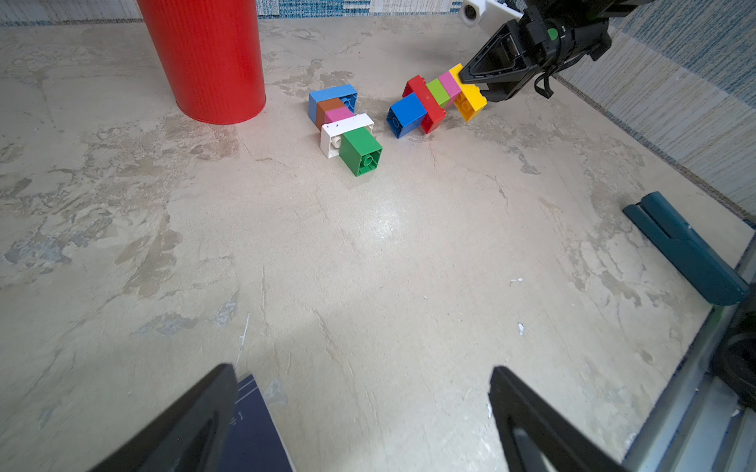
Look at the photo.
### What lateral and vertical jog brings the TCP onto the line toward the pink brick at (x=447, y=81)? Report lengths in centimeters. Round it. Digits only. Count right and up as positive.
(+11, +9)

### Checking alignment with the yellow oblong lego brick at (x=471, y=102): does the arm go left or right?
right

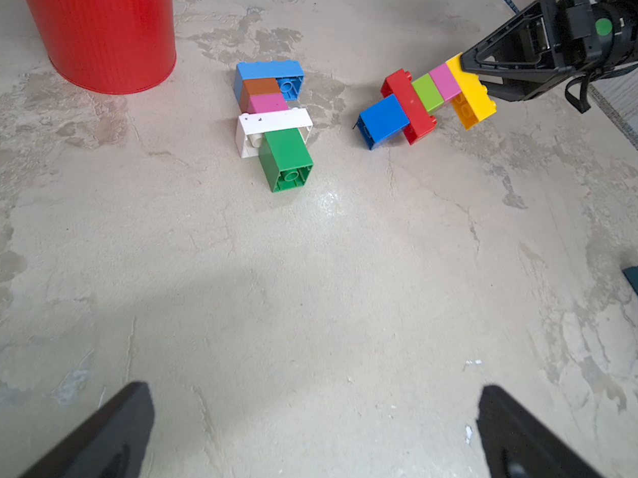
### What lateral and vertical jog brings the TCP onto the line toward the pink brick at (x=261, y=102)? Report lengths in centimeters. Round it. Digits only. Positive means right and up.
(-5, +3)

### Checking alignment with the yellow oblong studded plastic brick at (x=474, y=106): does the arm go left or right?
right

